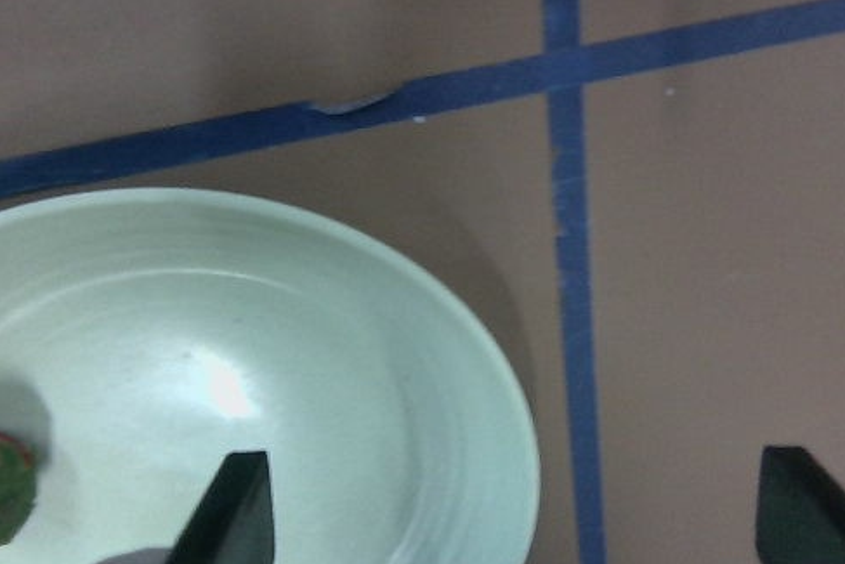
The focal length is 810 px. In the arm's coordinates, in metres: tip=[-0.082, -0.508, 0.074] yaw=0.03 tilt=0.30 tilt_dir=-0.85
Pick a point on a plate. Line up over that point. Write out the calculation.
Plate: at (150, 334)
Where the gripper would land: (462, 334)
Error right in the picture ≈ -0.079 m
Error up in the picture ≈ 0.002 m
Picture right, in the arm's axes = (cos(yaw), sin(yaw)) = (cos(0.03), sin(0.03)) = (1.000, 0.030)
Picture up, in the arm's axes = (-sin(yaw), cos(yaw)) = (-0.030, 1.000)
Move = error right × picture right + error up × picture up = -0.079 × (1.000, 0.030) + 0.002 × (-0.030, 1.000) = (-0.079, 0.000) m
New position = tip + move = (-0.082, -0.508) + (-0.079, 0.000) = (-0.161, -0.508) m
Length of the move = √((-0.079)² + 0.000²) = 0.079 m
Lined up before moving (within 0.02 m)? 0.079 ≥ 0.02, so no
